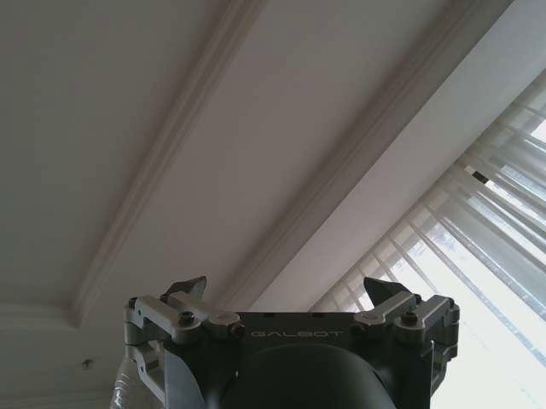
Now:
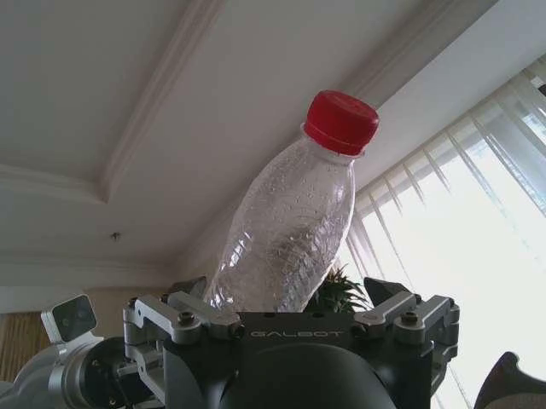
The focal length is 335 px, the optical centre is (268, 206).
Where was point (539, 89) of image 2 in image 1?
[473, 176]
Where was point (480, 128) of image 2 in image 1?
[434, 213]
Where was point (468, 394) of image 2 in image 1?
out of view
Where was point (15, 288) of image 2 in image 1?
out of view
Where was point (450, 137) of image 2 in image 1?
[410, 224]
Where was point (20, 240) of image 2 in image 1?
out of view
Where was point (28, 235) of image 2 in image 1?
out of view
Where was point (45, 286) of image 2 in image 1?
out of view
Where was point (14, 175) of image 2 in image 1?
out of view
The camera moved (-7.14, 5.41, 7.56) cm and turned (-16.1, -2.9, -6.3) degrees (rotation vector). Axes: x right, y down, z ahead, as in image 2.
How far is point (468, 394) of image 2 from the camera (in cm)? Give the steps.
Match in image 1: out of view, so can't triangulate
Depth by eye ≈ 207.1 cm
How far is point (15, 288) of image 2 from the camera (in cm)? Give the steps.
Match in image 1: out of view, so can't triangulate
Depth by eye ≈ 266.8 cm
